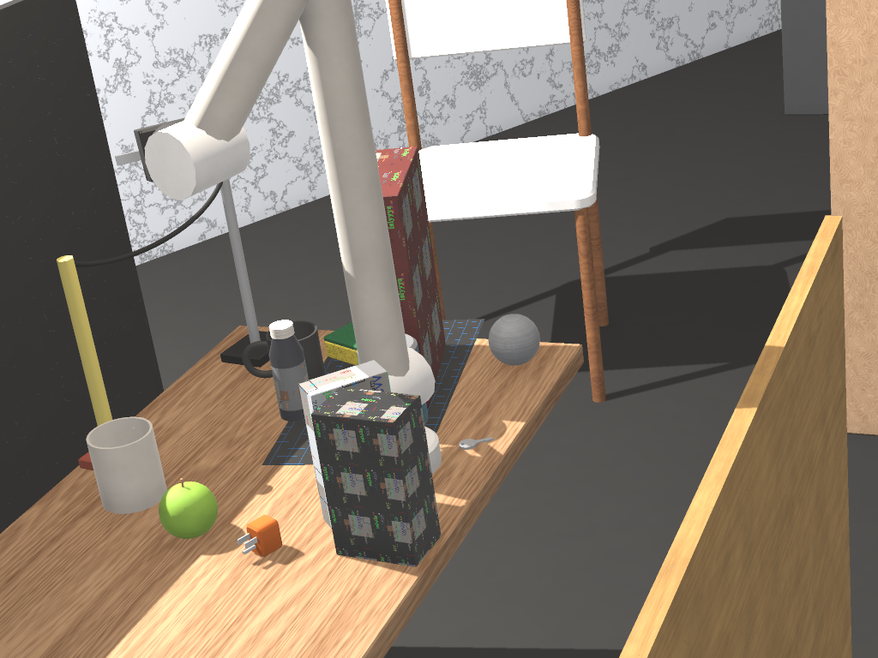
Input: Taking depth into account, what's the distance between the bottle located at (287,369) and the plug located at (261,536)?
Output: Roughly 0.32 metres
Input: What's the distance to the plug located at (261,536) from the camera position?
Output: Roughly 1.65 metres
Input: How far would I have to move to get from the ball located at (514,339) to the spot at pixel (411,469) in a straight line?
Output: Roughly 0.44 metres
Input: Which is further into the scene, the spot at pixel (239,363) or the mug located at (127,464)?
Output: The spot at pixel (239,363)
Input: how far apart the spot at pixel (311,342) and the mug located at (127,464)
Output: Roughly 0.34 metres
Input: Estimate the distance from the camera to the bottle located at (287,369).
Output: Roughly 1.92 metres
Input: The spot at pixel (735,100) further away than the spot at pixel (311,342)? (yes/no)
Output: Yes
Input: Is the ball located at (514,339) nearer the camera than the spot at pixel (718,8), or is it the reverse?
Output: The ball located at (514,339)
